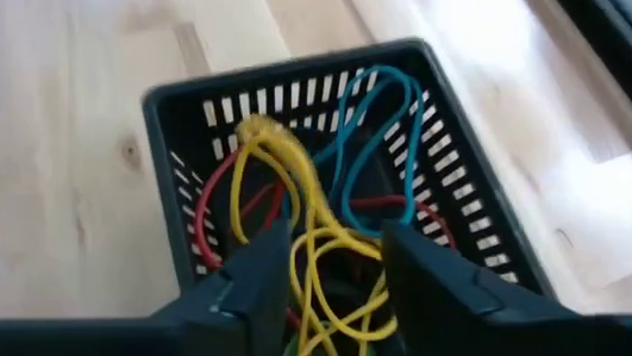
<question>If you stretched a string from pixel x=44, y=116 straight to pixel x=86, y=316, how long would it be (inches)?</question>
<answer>3.8 in</answer>
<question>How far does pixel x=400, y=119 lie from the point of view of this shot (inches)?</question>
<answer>About 6.9 in from the camera.</answer>
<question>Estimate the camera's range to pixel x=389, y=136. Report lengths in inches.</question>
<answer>About 7.4 in from the camera.</answer>
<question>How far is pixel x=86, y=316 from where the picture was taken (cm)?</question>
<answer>About 15.3 cm.</answer>
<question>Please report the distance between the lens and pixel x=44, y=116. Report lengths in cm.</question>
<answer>The depth is 18.0 cm.</answer>
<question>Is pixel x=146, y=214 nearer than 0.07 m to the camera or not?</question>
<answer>No.</answer>
